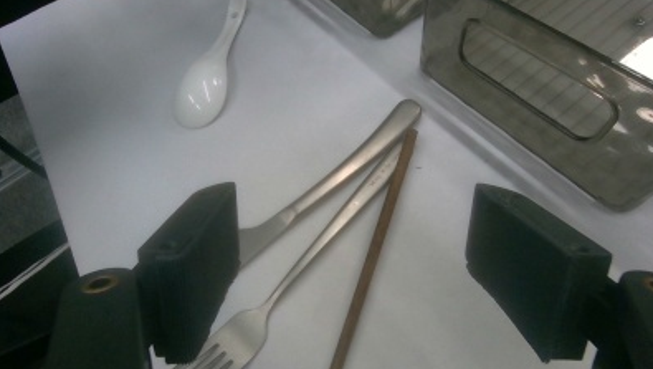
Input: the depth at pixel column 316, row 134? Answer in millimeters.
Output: 241 millimeters
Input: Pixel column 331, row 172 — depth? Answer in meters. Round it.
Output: 0.22 meters
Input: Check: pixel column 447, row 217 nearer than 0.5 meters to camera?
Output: yes
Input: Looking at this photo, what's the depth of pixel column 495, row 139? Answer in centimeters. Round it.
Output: 22 centimeters
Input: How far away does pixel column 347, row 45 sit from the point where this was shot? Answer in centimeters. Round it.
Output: 27 centimeters
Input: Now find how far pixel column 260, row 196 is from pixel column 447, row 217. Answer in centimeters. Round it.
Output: 11 centimeters
